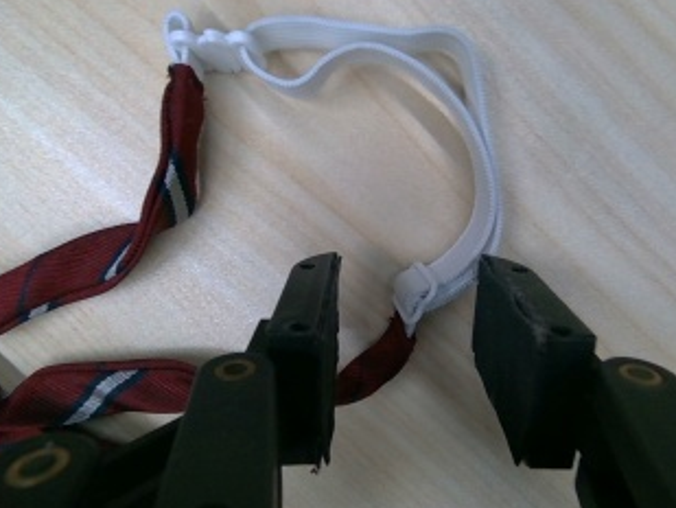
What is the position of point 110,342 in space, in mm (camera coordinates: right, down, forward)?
(-58, 23, 125)

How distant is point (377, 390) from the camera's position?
0.396 feet

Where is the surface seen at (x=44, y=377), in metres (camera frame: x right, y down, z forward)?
(-0.073, 0.031, 0.122)

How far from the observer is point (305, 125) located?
114 millimetres

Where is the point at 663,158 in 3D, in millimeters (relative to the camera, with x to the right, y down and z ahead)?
(77, -23, 108)

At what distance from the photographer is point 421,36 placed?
4.25 inches

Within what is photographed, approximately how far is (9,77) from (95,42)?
2.3 cm

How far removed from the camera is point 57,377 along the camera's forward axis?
121 mm

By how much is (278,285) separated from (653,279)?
9.2cm

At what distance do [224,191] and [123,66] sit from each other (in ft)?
0.123

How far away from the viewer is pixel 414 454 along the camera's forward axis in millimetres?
122

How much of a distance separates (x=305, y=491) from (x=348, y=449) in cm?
1.7

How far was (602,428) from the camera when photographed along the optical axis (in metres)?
0.062

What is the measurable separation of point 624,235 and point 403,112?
0.061 metres

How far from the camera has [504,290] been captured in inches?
3.11

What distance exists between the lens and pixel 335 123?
11.3 cm

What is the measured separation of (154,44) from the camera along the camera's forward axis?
4.48 inches

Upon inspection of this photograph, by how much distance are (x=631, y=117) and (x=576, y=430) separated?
0.252ft
